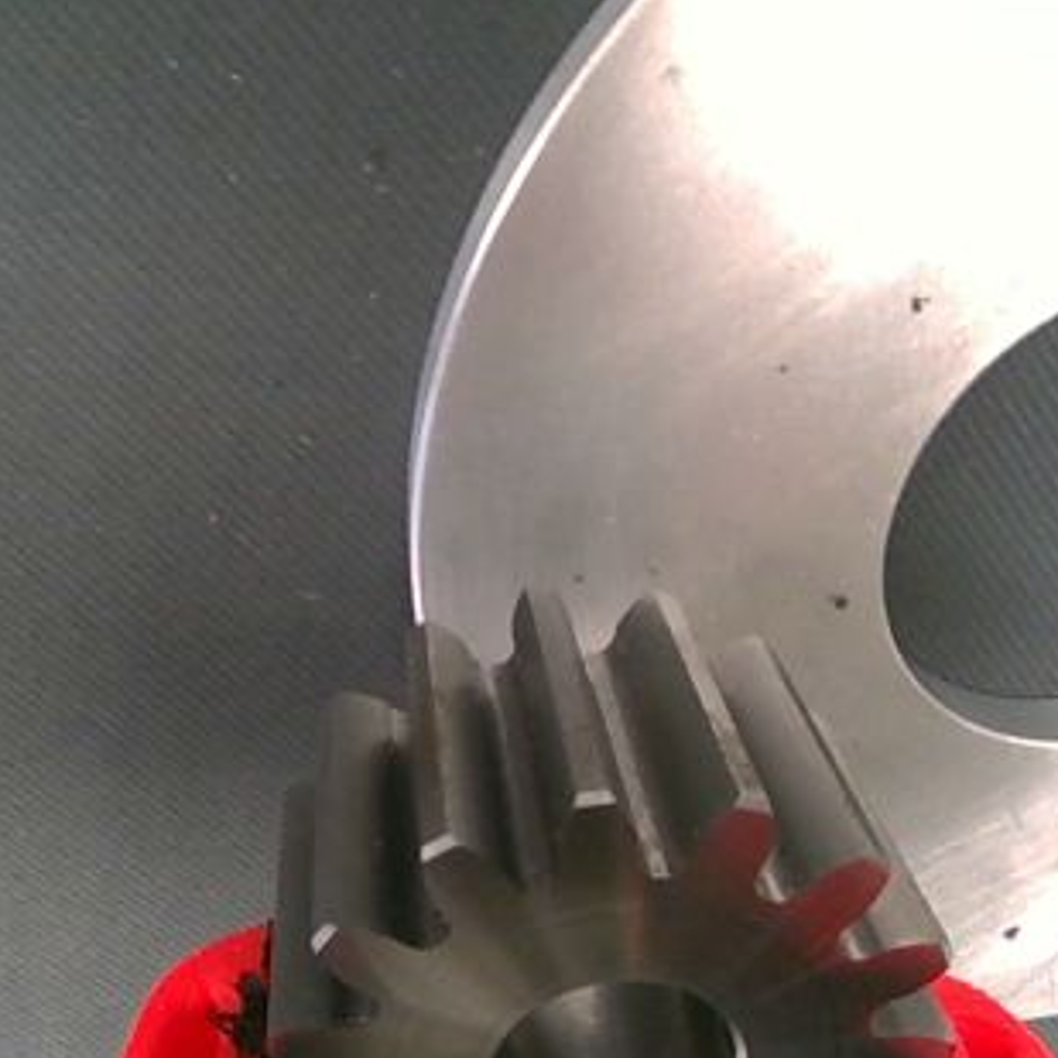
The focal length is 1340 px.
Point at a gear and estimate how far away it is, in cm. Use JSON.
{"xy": [604, 960], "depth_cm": 7.6}
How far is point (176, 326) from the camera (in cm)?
11.2
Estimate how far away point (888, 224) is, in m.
0.104
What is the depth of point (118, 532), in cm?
12.2
